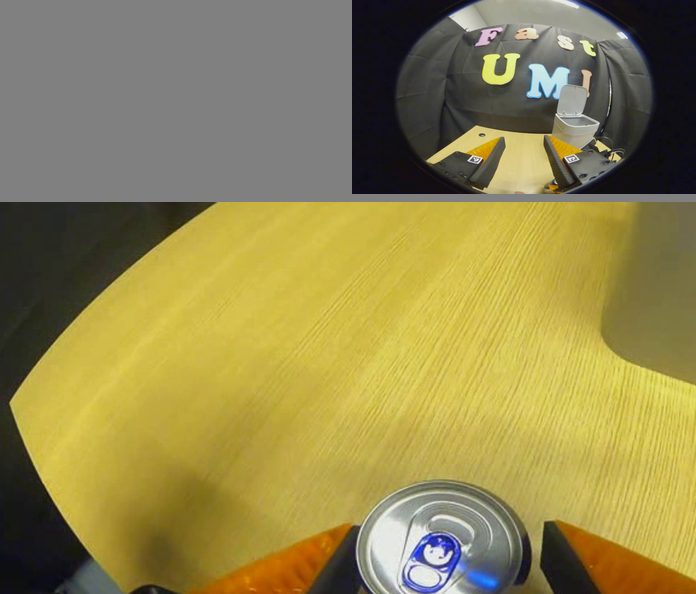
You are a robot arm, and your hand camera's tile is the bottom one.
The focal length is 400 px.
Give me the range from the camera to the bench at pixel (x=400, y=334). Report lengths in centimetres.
29.9 centimetres.

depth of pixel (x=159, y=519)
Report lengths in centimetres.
26.5 centimetres.

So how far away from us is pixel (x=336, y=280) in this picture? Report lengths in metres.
0.354 metres.

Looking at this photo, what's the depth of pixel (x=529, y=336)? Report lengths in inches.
10.5 inches.

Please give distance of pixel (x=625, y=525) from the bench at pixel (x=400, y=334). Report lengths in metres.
0.227 metres.

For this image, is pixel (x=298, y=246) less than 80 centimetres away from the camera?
Yes.

